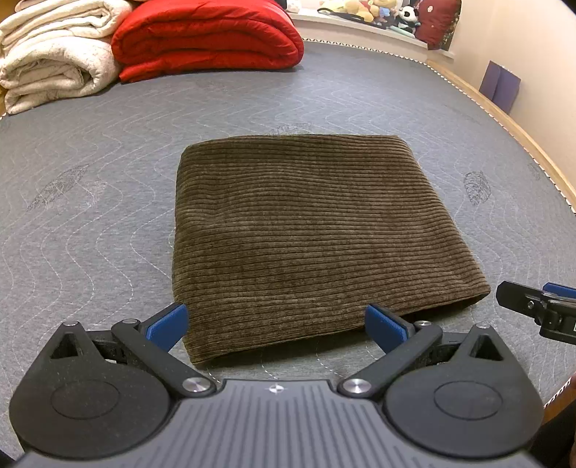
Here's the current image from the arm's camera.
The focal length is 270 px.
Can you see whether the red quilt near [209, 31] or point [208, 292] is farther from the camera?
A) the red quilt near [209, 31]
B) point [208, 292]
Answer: A
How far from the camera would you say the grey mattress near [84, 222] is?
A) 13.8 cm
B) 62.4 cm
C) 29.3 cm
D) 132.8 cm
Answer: C
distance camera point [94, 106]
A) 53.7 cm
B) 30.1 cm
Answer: A
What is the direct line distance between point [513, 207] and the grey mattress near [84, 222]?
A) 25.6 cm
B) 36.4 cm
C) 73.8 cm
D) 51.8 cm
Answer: C
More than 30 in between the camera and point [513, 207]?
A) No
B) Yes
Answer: A
